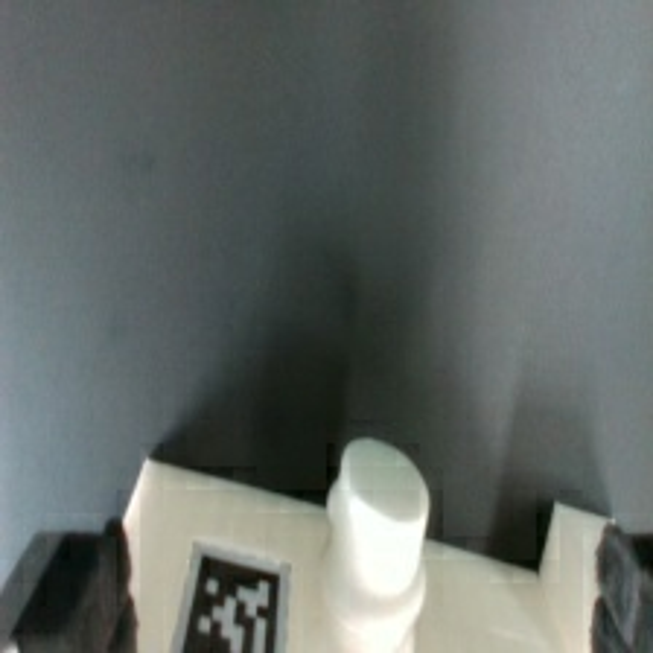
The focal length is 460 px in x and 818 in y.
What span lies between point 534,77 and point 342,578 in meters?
0.084

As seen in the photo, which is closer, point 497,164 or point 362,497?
point 362,497

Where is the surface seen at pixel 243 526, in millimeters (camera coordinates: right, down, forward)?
(-24, 31, 125)

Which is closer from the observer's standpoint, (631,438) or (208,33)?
(208,33)

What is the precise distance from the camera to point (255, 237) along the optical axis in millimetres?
121

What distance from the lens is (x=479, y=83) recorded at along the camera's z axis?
116 mm

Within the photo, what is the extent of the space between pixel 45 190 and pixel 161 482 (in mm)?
52

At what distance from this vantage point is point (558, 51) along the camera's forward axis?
11.6 cm

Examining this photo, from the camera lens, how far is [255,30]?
11.1 centimetres

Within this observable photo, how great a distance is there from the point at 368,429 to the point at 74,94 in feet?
0.297

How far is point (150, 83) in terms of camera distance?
0.369 ft

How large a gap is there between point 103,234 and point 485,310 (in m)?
0.102

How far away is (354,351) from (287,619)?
4.3 cm

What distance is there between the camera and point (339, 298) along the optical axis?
0.125 meters

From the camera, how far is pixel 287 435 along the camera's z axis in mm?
133

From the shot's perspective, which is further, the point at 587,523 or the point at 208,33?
the point at 587,523

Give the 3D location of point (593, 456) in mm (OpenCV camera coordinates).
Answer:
(79, 23, 139)

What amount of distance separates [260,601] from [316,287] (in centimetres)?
4.7

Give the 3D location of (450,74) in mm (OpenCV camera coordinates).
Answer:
(30, -35, 115)

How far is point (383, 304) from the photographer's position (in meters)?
0.126

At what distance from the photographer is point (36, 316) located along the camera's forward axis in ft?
0.401
